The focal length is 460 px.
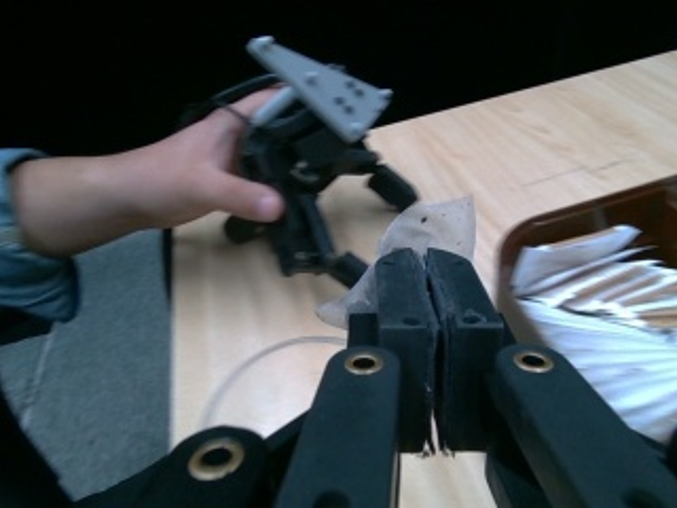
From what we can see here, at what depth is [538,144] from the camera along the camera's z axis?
16.05 inches

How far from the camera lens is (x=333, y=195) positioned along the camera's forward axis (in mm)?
403

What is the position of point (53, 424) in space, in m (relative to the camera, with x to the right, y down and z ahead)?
(-0.684, 0.412, 1.172)

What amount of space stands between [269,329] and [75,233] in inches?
5.57

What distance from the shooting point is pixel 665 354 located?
187 millimetres

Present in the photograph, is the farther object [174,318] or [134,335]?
[134,335]

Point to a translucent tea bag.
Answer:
(434, 225)

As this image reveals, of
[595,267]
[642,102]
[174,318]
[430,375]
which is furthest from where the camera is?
[642,102]

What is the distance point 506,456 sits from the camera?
7.0 centimetres

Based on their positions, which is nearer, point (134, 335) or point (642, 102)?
point (642, 102)

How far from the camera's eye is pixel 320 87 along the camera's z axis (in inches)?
10.22

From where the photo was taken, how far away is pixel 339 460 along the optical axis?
0.053m

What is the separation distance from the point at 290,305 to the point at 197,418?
0.296 ft

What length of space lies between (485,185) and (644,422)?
0.794 feet

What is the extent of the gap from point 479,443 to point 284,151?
0.771 feet

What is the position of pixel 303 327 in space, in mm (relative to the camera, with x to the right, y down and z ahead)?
(-22, 48, 305)

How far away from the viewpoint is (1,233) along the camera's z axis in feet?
0.983

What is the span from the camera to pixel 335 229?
371mm
